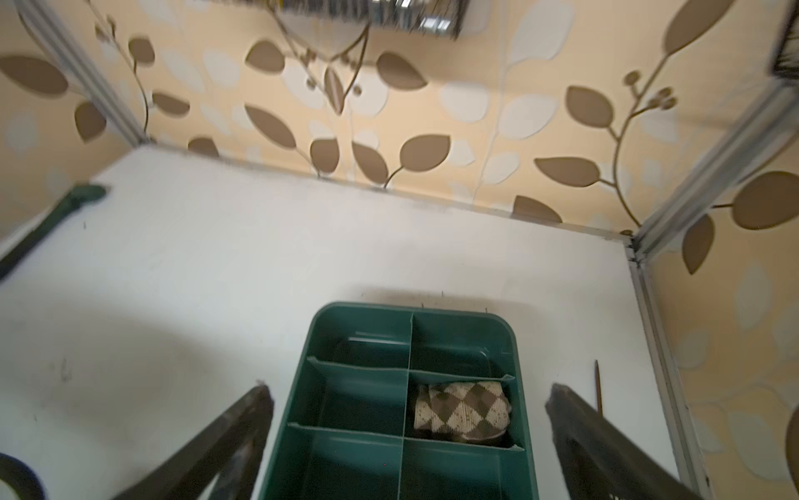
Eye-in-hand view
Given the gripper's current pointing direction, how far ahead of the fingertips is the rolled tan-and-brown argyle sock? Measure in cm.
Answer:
12.0 centimeters.
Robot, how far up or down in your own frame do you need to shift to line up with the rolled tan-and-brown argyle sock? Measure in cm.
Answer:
Down: 18.4 centimeters.
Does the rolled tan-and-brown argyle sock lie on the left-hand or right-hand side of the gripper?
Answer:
Right.
